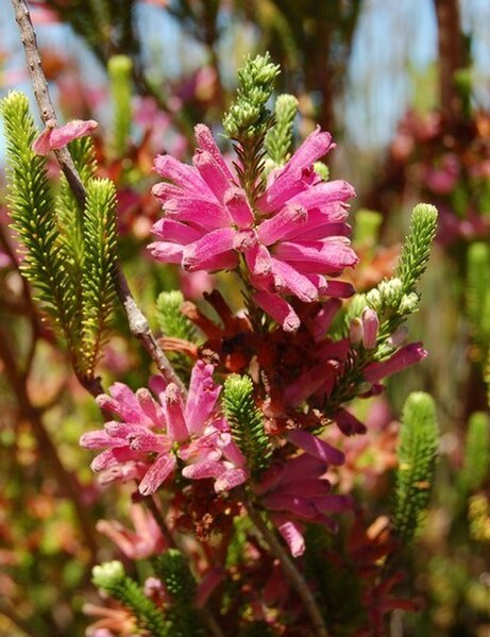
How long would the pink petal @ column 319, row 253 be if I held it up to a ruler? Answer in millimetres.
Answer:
It's about 19 millimeters long.
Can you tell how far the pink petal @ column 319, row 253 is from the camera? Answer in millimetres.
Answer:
I'd say 271 millimeters.
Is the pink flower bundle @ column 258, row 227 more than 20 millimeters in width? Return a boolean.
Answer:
true
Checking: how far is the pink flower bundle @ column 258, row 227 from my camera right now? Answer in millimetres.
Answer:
I'd estimate 273 millimeters.
